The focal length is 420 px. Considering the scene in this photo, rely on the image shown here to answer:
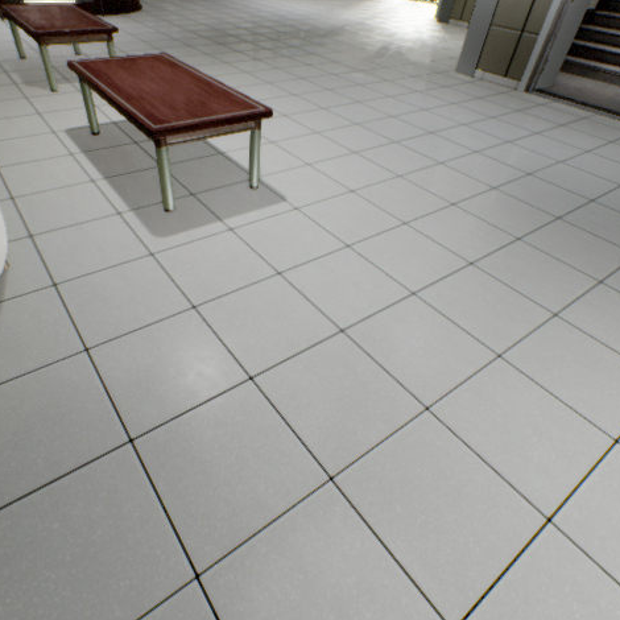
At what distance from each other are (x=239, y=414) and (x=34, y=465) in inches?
27.4

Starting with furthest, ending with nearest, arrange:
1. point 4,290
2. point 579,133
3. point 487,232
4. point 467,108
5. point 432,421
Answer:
1. point 467,108
2. point 579,133
3. point 487,232
4. point 4,290
5. point 432,421

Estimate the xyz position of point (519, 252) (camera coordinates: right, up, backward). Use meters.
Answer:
(1.25, 0.35, -2.64)

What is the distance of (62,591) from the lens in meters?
1.13

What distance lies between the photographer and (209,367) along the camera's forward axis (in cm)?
173

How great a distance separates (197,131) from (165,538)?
206 centimetres

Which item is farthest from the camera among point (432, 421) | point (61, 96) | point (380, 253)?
point (61, 96)

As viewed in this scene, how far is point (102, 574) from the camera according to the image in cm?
117

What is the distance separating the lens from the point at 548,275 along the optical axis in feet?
8.18

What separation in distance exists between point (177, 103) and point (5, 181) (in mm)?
1294

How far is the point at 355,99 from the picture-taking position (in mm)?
4650

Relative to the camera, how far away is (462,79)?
570cm

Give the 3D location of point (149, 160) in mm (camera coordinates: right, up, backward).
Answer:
(-1223, 1138, -3077)

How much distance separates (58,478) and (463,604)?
1.28 m

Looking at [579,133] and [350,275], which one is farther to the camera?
[579,133]

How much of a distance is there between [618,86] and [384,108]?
156 inches

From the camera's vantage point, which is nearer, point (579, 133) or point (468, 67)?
point (579, 133)

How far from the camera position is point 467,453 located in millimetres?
1597

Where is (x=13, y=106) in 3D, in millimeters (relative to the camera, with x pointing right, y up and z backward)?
(-2737, 1881, -3626)

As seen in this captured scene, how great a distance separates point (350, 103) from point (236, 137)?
64.1 inches

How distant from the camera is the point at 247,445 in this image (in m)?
1.51

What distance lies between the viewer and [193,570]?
1.21 meters

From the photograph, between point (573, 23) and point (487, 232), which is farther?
point (573, 23)
